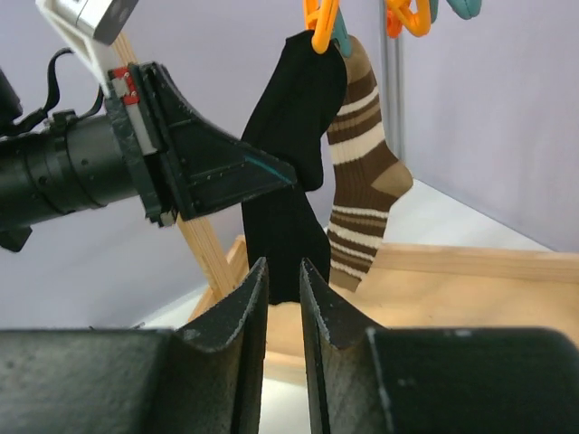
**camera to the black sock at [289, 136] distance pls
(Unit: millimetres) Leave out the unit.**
264

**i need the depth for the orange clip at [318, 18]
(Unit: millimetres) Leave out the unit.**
254

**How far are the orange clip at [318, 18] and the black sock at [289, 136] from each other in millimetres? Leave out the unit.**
87

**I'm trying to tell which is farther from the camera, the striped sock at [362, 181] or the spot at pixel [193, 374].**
striped sock at [362, 181]

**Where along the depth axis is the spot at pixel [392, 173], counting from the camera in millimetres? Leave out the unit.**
417

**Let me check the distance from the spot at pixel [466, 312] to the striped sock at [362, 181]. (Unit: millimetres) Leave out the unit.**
262

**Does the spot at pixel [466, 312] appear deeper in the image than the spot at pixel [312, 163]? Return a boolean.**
True

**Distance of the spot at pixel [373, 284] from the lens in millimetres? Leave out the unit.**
580

